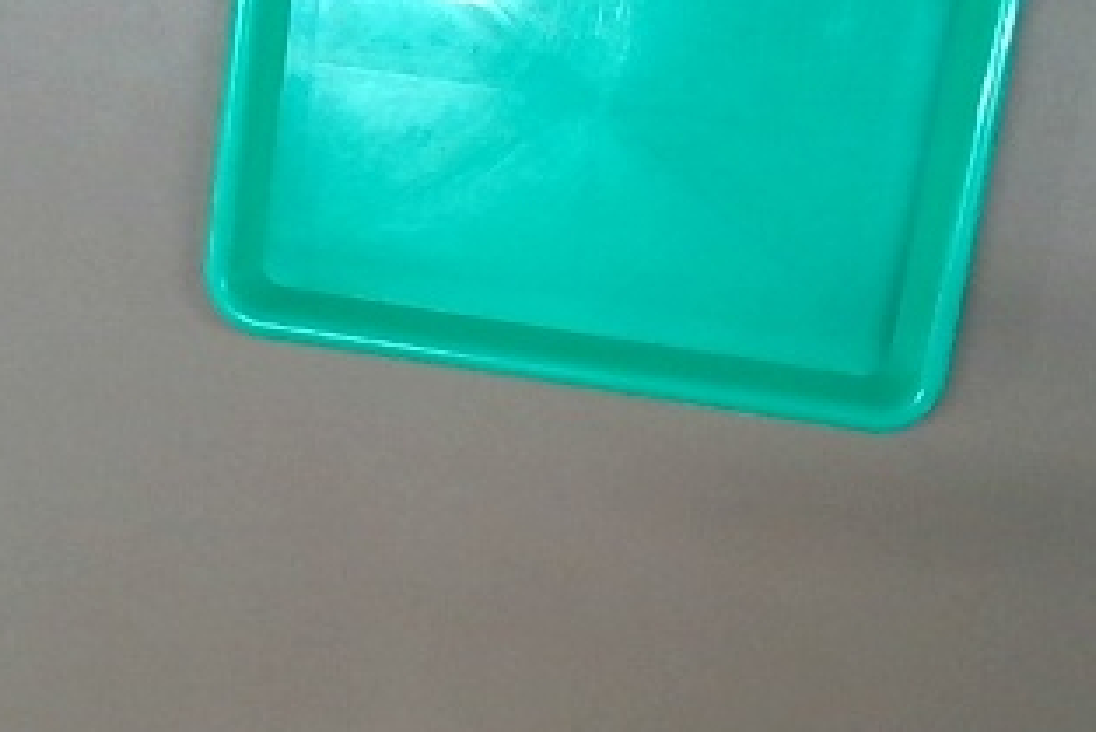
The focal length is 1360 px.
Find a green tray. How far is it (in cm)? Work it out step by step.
Pixel: (621, 89)
Edge pixels: (231, 41), (990, 149)
Size in pixels = √((990 - 231)² + (149 - 41)²) = 767 px
Physical size ≈ 33.6 cm
Distance = focal length × physical size / size in pixels = 1360 × 33.6 / 767 = 59.6 cm
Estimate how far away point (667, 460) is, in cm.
64.4
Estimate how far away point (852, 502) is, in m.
0.642
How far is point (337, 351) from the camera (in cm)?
64.6
